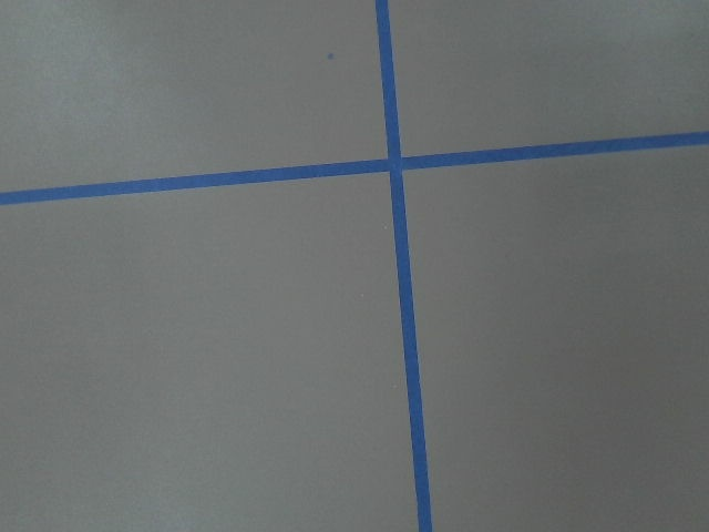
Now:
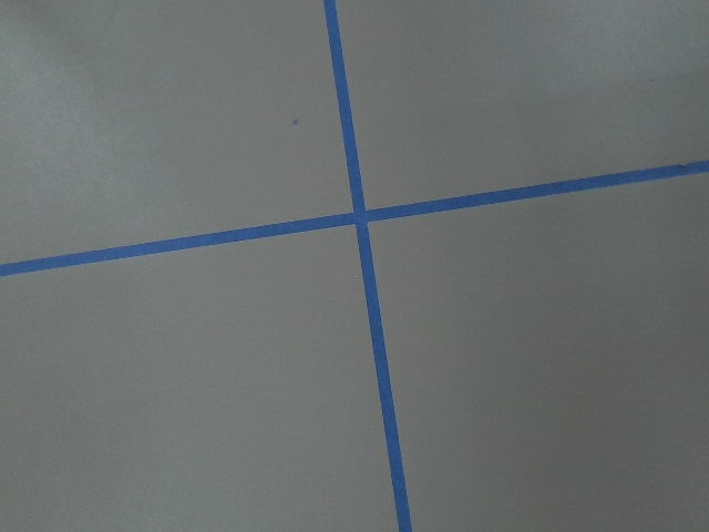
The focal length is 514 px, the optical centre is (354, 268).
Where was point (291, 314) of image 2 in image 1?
[315, 263]
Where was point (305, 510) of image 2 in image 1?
[318, 466]
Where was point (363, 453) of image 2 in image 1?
[383, 413]
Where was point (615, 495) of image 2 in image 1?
[642, 472]
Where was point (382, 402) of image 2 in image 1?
[406, 361]
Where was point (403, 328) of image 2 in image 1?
[433, 285]
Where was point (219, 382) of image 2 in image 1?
[236, 330]
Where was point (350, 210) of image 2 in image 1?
[385, 155]
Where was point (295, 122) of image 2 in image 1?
[330, 56]
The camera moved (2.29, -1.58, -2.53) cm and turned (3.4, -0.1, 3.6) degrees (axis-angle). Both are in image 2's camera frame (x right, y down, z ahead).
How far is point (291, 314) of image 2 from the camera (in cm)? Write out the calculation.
In image 1: (315, 263)
Lens distortion: small
Corrected for the turn = (315, 263) rotated by (-3.4, 0.1, -3.6) degrees = (317, 296)
Disparity in x = 317 − 291 = 26 px
Pixels from centre = 317 − 354 = -37 px
Depth = (focal length × move right − pixels from centre × move ahead) / disparity = (514 × 2.29 − (-37) × (-2.53)) / 26 = (1177.06 − 93.61) / 26 = 1083.45 / 26 = 41.7 cm
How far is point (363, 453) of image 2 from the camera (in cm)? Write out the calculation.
In image 1: (383, 413)
Lens distortion: small
Corrected for the turn = (383, 413) rotated by (-3.4, 0.1, -3.6) degrees = (395, 444)
Disparity in x = 395 − 363 = 32 px
Pixels from centre = 395 − 354 = 41 px
Depth = (focal length × move right − pixels from centre × move ahead) / disparity = (514 × 2.29 − 41 × (-2.53)) / 32 = (1177.06 − (-103.73)) / 32 = 1280.79 / 32 = 40.0 cm
